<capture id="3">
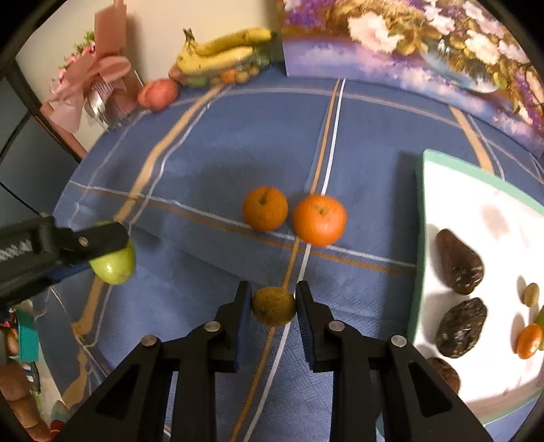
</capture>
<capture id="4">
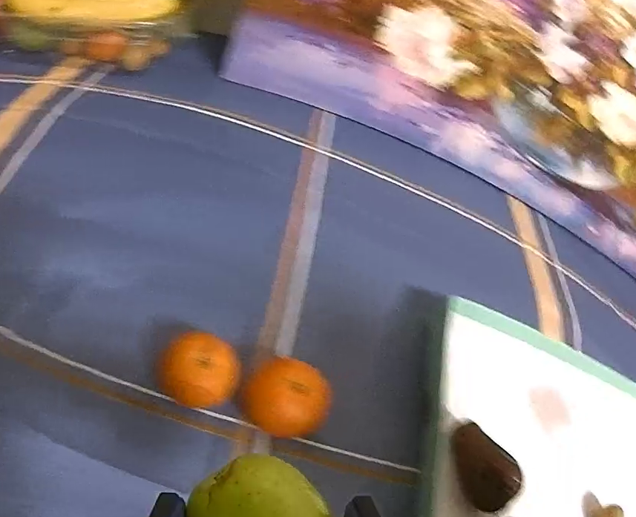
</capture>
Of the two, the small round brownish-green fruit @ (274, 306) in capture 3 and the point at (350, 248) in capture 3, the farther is the point at (350, 248) in capture 3.
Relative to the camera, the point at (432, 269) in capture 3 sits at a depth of 0.125 m.
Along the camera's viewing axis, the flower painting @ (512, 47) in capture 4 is 0.346 m out.
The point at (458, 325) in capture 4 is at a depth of 0.280 m.
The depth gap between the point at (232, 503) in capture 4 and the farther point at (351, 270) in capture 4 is 0.194 m.
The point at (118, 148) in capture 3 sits 0.318 m from the camera.
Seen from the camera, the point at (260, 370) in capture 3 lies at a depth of 0.125 m.
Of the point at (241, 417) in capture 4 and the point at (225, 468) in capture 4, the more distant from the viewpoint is the point at (241, 417) in capture 4.
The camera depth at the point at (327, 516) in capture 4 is 0.100 m.
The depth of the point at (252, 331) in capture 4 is 0.238 m.
